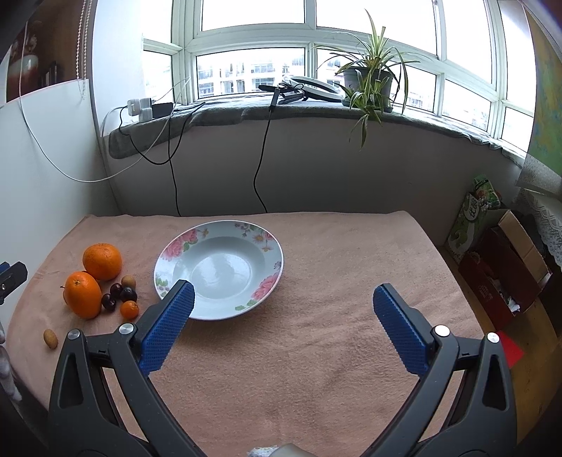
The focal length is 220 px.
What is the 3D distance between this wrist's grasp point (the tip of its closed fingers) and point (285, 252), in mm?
205

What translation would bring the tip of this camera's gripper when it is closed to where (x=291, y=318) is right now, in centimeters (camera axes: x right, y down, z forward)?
(1.0, 7.7, 10.8)

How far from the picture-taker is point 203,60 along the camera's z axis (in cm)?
95.1

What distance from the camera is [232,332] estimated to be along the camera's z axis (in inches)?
8.65

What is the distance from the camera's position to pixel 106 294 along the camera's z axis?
22.3cm

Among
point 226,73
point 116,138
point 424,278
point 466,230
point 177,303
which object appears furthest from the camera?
point 226,73

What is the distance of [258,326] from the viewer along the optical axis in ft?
0.748

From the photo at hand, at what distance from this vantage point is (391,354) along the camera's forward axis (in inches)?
7.22

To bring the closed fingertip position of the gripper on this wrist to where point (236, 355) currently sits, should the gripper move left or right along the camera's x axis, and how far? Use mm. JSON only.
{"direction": "left", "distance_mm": 50}

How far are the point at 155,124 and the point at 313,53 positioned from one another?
98.4 cm

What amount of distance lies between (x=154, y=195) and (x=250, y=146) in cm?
31.6

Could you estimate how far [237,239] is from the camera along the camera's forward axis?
332 mm

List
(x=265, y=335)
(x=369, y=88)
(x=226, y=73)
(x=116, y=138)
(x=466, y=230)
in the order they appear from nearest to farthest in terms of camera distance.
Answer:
(x=265, y=335) < (x=369, y=88) < (x=116, y=138) < (x=466, y=230) < (x=226, y=73)

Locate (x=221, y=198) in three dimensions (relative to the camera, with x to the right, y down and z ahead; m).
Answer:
(-0.159, -0.061, 0.545)

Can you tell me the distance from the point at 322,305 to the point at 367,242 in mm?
151

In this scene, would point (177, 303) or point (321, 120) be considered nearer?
point (177, 303)

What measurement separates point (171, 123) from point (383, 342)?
0.591 metres

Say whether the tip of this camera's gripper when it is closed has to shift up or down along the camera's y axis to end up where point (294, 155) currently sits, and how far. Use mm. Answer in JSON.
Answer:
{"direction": "up", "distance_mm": 192}

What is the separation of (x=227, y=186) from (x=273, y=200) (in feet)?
0.396

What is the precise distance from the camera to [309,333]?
0.218 metres

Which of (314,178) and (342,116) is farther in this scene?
(314,178)

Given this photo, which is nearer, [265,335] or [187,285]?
[187,285]

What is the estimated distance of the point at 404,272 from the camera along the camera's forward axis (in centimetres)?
28.4

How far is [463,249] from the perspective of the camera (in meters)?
0.566

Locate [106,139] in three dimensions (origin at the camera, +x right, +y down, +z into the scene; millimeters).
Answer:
(-518, -245, 447)

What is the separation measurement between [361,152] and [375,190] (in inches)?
4.69

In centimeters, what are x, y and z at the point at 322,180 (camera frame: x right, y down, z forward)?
(10.2, -10.5, 52.9)
